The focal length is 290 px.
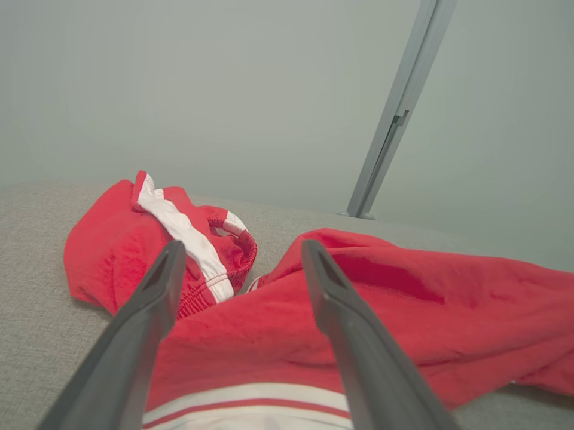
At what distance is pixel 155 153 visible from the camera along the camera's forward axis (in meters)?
0.63

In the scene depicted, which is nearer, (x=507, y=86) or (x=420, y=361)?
(x=420, y=361)

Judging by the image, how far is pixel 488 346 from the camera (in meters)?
0.20

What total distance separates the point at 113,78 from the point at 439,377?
675 millimetres

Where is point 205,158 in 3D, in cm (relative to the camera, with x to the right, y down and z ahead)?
(-18.6, -12.9, 65.7)

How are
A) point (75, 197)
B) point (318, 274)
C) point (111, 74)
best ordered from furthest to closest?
1. point (111, 74)
2. point (75, 197)
3. point (318, 274)

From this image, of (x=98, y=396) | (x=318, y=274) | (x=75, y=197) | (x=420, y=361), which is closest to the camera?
(x=98, y=396)

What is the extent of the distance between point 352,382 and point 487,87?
790 millimetres

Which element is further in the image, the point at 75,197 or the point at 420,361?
the point at 75,197

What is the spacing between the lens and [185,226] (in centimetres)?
22.4

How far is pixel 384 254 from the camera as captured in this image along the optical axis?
0.669ft

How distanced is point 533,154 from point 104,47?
3.239ft

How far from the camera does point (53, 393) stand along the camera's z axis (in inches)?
6.00

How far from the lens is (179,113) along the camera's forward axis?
0.60 m

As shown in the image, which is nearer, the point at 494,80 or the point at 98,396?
the point at 98,396

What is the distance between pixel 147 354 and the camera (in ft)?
0.23

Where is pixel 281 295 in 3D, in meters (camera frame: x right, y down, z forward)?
(-0.004, 0.048, 0.177)

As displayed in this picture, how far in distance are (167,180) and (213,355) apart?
1.951 ft

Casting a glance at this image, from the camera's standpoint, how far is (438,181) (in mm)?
776

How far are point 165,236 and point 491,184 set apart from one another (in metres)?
0.84

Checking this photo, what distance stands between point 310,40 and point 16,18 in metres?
0.55

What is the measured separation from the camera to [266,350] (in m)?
0.16

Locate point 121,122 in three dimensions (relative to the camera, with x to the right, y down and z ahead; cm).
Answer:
(-35.4, -19.9, 58.7)
